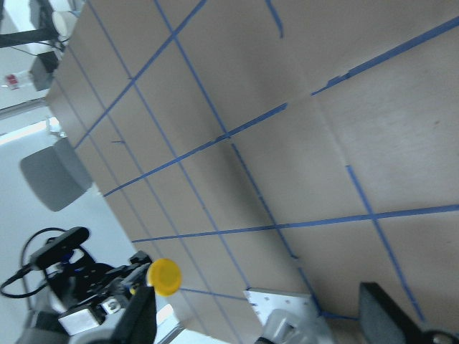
Must the end effector translate rightward to align with the yellow button at (x=163, y=274)? (yes/no)
Answer:
no
Compute the depth of the yellow button at (x=163, y=274) in camera coordinates. Give it in mm. Leave out the unit.
Answer:
414
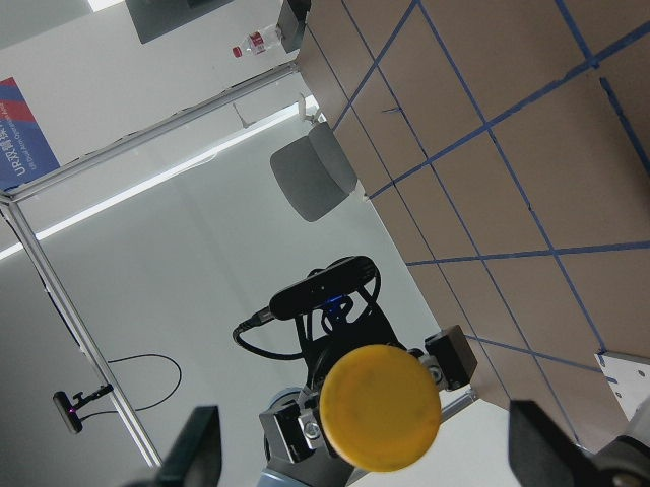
Compute the depth of the yellow button at (x=380, y=400) in camera coordinates. Give it in mm. Leave out the unit.
Answer:
170
